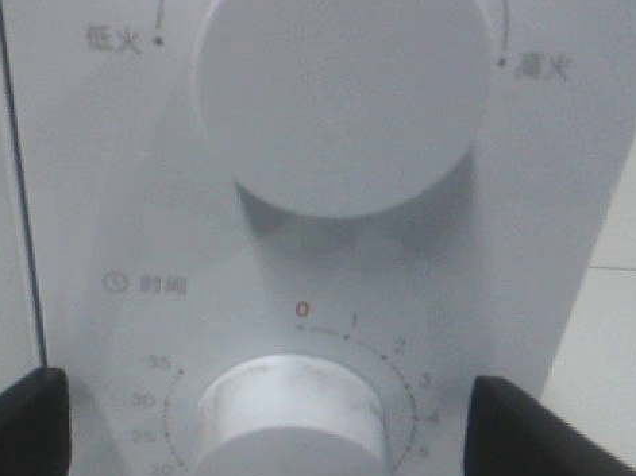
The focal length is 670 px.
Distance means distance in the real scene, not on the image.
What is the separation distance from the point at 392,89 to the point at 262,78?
0.050 feet

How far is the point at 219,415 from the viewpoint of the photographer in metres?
0.11

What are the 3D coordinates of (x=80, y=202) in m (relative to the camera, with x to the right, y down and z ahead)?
(-0.037, -0.005, 0.102)

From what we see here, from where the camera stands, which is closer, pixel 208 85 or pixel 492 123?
pixel 208 85

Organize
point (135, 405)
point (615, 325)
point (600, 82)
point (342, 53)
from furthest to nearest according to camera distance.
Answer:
1. point (615, 325)
2. point (135, 405)
3. point (600, 82)
4. point (342, 53)

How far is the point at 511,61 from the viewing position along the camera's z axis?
0.10 meters

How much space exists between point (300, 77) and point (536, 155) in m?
0.04

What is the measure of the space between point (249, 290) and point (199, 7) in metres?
0.04

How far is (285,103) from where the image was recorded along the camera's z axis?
0.08 meters

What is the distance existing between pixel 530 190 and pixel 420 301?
0.03m

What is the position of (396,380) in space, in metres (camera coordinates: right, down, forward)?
(0.014, 0.026, 0.123)

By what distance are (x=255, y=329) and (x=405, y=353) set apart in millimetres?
27

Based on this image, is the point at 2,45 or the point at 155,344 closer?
the point at 2,45

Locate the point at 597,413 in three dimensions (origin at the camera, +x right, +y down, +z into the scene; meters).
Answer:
(0.122, 0.077, 0.305)

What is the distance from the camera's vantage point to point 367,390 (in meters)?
0.12

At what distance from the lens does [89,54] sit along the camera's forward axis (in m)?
0.09

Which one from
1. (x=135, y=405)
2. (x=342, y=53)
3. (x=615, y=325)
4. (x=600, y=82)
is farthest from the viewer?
(x=615, y=325)

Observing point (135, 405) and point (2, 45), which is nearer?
point (2, 45)

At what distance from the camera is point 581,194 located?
0.11 metres

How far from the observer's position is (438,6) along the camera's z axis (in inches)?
3.03

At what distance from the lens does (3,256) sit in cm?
10.8

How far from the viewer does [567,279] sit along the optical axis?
116 millimetres

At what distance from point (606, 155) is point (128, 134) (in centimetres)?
7.1
